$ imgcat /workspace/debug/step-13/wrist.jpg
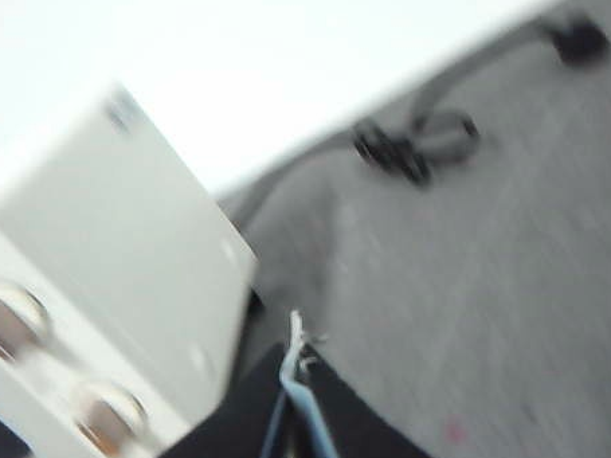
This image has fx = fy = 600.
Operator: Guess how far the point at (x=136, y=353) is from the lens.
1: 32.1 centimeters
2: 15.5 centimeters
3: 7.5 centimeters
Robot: 1
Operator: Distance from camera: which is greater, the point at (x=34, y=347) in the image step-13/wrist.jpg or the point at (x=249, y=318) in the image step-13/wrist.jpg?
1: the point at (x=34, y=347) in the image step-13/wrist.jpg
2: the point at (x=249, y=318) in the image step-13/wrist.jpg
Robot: 2
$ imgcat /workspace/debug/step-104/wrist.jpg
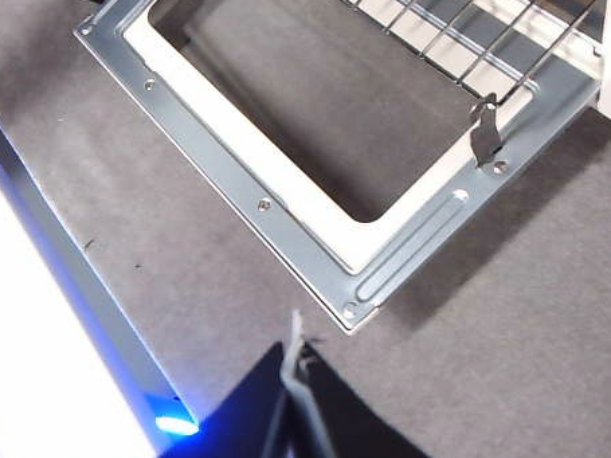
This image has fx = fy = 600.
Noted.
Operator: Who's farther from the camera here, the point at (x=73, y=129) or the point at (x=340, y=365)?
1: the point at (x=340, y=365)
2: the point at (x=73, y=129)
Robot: 2
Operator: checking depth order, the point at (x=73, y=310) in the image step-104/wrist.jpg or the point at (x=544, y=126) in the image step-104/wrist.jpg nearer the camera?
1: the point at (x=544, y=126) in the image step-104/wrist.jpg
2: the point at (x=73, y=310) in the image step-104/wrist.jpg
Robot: 1
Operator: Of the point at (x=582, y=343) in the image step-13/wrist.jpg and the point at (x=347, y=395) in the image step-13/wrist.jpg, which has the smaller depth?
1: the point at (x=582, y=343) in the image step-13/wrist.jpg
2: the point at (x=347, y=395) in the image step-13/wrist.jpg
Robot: 2
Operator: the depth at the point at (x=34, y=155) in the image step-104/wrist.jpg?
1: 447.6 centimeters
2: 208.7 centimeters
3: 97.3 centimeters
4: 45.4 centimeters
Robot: 4
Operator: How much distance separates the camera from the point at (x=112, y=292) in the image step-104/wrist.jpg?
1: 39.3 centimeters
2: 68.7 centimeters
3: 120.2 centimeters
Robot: 1
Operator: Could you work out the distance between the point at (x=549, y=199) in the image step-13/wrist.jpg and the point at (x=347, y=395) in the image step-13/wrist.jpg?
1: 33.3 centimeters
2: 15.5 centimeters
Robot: 1
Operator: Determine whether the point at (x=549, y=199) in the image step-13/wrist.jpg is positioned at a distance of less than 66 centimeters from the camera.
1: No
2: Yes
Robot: 2
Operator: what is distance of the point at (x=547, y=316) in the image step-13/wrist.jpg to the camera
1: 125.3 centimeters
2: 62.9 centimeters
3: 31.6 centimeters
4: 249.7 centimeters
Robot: 3
